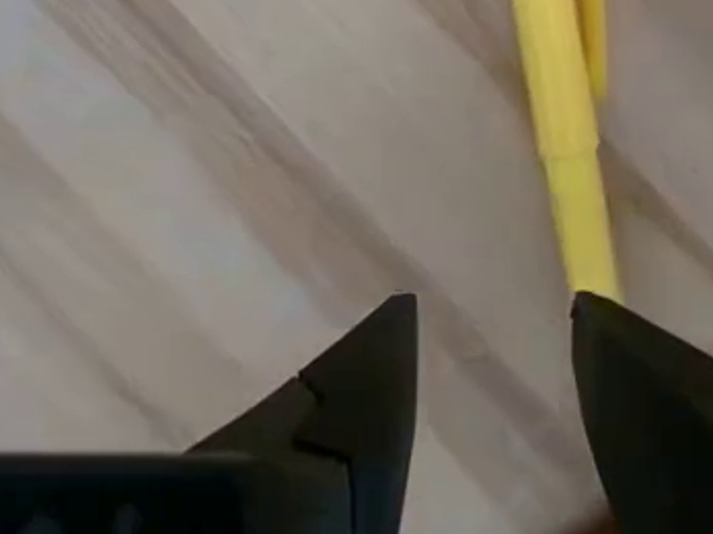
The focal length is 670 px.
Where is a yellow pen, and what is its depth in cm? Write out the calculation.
Position in the image: (555, 79)
Opposite edges: (522, 73), (605, 57)
Apparent size = √((605 - 522)² + (73 - 57)²) = 85 px
Real size ≈ 1.7 cm
Depth = focal length · real size / apparent size = 670 · 1.7 / 85 = 13.4 cm
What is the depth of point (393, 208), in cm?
13.9
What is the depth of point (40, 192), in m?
0.147
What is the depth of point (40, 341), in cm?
15.3
